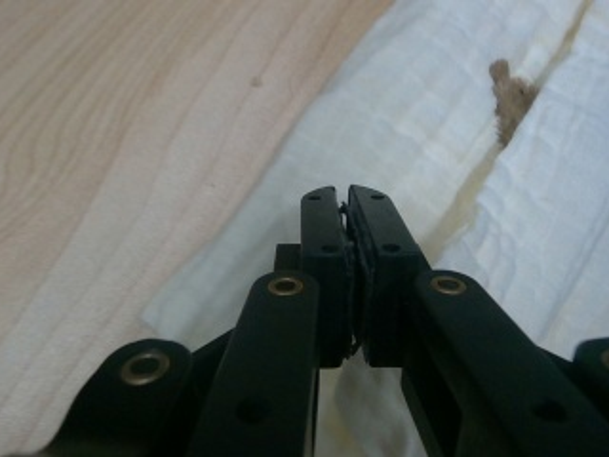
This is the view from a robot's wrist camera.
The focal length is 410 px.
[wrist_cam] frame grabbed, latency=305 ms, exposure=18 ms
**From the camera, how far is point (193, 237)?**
roughly 12.9 cm

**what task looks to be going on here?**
It seems to be a manipulation task involving the white cloth or the small brown item on it, though the exact goal isn't clear.

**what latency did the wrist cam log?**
The logged latency was 305 ms.

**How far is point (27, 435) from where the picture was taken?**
roughly 11.2 cm

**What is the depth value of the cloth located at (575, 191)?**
roughly 13.5 cm

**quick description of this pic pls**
A closed black two-fingered gripper is held over a white cloth lying on a light wooden surface, with a small fuzzy brown item near a fold at the upper right.

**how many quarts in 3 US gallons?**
12 quarts

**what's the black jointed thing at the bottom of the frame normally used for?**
It's a gripper, used for grasping and holding objects.

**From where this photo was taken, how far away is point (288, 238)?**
roughly 12.9 cm

